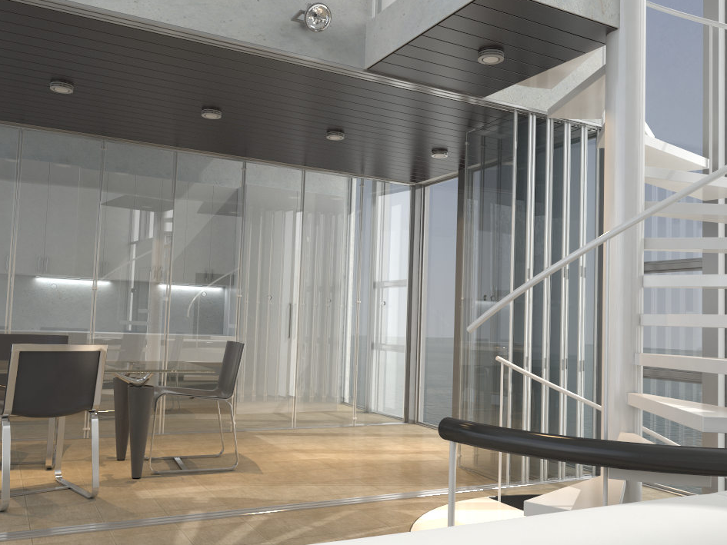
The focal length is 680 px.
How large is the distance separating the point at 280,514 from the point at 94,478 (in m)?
1.15

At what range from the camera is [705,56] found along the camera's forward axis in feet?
15.2

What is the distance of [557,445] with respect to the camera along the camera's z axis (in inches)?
102

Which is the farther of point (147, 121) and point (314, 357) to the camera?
point (314, 357)

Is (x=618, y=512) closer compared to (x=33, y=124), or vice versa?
(x=618, y=512)

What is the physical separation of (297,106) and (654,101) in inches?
105

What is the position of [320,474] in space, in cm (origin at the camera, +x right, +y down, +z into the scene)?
(-31, 146, 490)

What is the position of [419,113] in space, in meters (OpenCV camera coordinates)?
(0.42, -1.20, 5.16)

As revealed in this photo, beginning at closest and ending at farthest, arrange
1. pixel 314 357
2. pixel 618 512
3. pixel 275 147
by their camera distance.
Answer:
pixel 618 512 → pixel 275 147 → pixel 314 357

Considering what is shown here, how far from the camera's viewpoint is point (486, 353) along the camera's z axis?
509 centimetres

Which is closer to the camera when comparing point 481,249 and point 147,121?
point 481,249

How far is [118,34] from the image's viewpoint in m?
3.89

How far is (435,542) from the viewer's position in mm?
1236

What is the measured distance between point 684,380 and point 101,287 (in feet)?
15.7

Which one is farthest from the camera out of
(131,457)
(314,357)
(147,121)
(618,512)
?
(314,357)

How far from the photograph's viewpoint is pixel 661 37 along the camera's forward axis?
201 inches

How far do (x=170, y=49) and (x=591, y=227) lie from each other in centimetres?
334

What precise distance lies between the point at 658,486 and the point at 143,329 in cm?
447

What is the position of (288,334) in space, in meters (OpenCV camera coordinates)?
(-0.77, 0.64, 6.95)

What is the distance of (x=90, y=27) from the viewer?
12.5 ft

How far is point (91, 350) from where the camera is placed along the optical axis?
4.01m

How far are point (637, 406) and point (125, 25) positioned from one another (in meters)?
3.32

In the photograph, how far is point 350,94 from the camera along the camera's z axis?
479 cm
